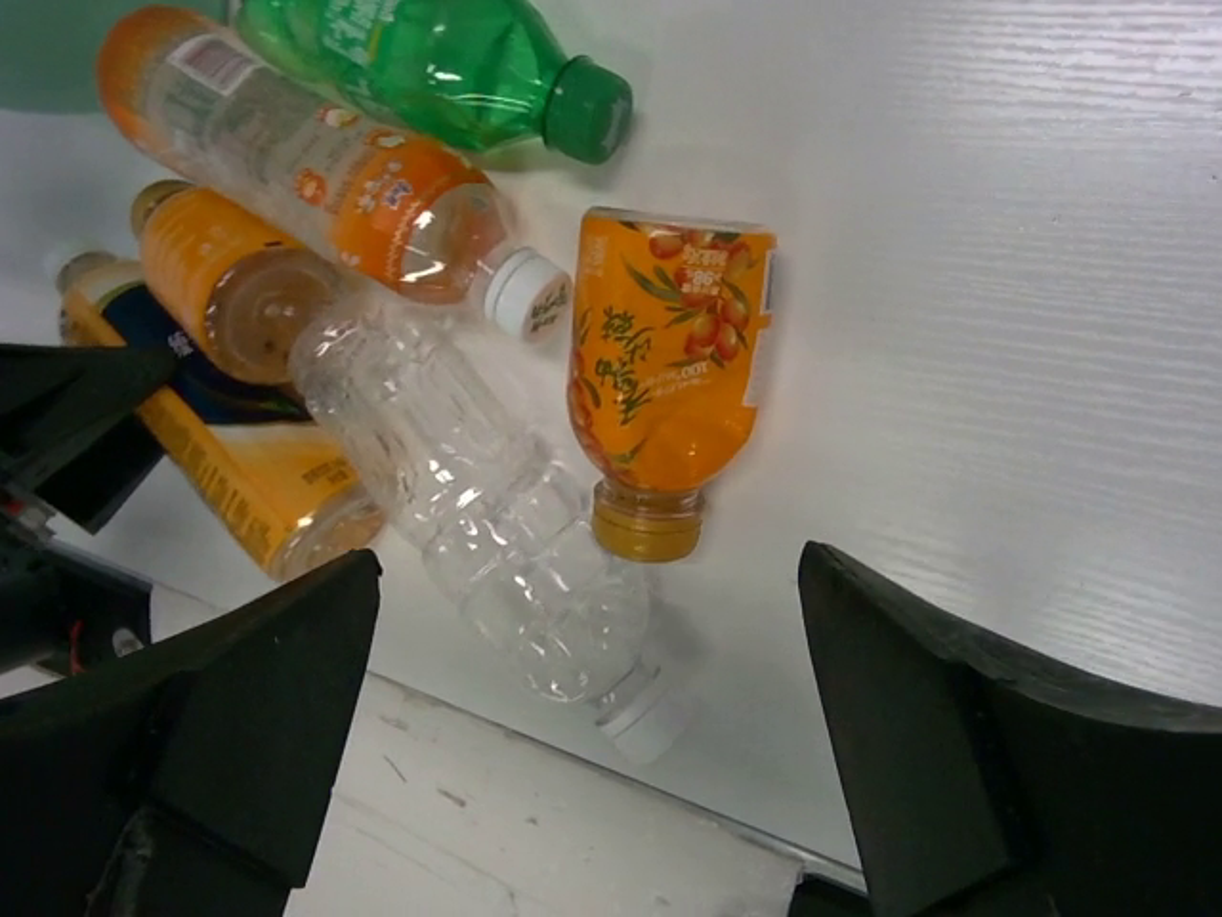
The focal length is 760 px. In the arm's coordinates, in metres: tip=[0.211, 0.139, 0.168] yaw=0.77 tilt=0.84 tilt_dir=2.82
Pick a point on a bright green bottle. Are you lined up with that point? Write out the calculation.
Bright green bottle: pixel (440, 67)
Where the gripper would land if it went straight down: (780, 460)
Error right in the image ≈ -0.098 m
Error up in the image ≈ 0.134 m
Image right, in the arm's axes = (cos(yaw), sin(yaw)) = (cos(0.77), sin(0.77)) = (0.718, 0.696)
Image up, in the arm's axes = (-sin(yaw), cos(yaw)) = (-0.696, 0.718)
Move = error right · image right + error up · image up = -0.098 · (0.718, 0.696) + 0.134 · (-0.696, 0.718) = (-0.164, 0.028) m
Target = tip + move = (0.211, 0.139) + (-0.164, 0.028) = (0.047, 0.167) m
Length of the move = √((-0.164)² + 0.028²) = 0.166 m
Lined up (within 0.02 m)? 0.166 ≥ 0.02, so no
